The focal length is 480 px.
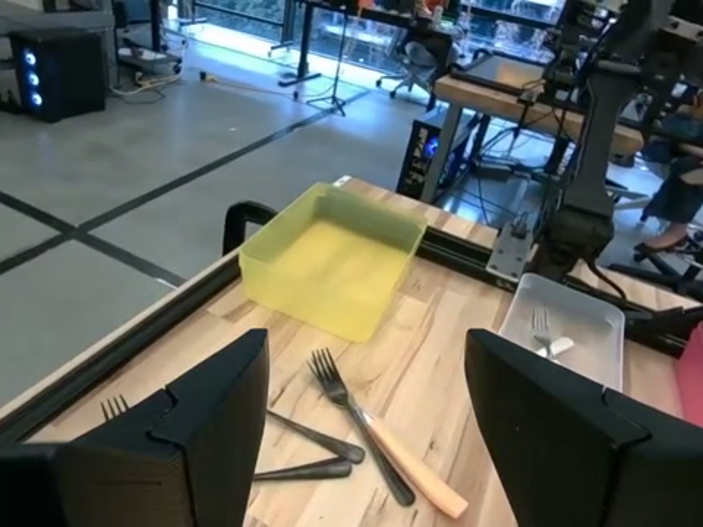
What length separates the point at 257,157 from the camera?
9.680 feet

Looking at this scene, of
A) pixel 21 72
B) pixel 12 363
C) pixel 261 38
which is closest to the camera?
pixel 12 363

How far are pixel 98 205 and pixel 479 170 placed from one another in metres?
2.12

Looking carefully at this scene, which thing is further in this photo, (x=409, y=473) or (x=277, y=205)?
(x=277, y=205)

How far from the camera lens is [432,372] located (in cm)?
53.8

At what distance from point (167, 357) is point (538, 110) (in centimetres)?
169.0

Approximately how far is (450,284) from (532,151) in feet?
9.31

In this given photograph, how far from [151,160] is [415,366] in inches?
99.80

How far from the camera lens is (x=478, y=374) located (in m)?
0.10

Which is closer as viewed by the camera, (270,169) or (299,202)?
(299,202)

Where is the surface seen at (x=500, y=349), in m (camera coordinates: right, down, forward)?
(0.029, 0.017, 0.095)

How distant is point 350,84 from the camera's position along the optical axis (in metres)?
4.62

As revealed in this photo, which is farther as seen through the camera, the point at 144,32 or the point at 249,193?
the point at 144,32

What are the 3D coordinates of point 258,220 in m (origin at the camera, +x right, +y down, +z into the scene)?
(-0.136, -0.063, 0.685)

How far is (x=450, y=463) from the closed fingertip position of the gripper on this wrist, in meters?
0.38

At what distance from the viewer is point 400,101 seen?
4.47 metres

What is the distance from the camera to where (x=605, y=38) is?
1.326 ft

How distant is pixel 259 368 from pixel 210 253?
203.0 cm

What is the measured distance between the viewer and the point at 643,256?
2605mm

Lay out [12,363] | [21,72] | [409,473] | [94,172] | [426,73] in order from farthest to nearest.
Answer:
[426,73]
[21,72]
[94,172]
[12,363]
[409,473]

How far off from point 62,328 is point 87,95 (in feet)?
6.80

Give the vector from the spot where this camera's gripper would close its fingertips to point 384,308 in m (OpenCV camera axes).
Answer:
(0.034, 0.032, 0.450)

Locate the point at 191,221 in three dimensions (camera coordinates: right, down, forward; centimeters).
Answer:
(-76.3, -19.8, 221.1)

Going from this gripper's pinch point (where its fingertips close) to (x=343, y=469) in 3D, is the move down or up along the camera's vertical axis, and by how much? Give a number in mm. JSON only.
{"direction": "down", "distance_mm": 161}

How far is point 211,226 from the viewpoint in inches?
86.94

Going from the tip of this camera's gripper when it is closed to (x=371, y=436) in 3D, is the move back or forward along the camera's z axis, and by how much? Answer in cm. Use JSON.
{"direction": "forward", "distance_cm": 33.7}

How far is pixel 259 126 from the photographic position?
11.088 ft
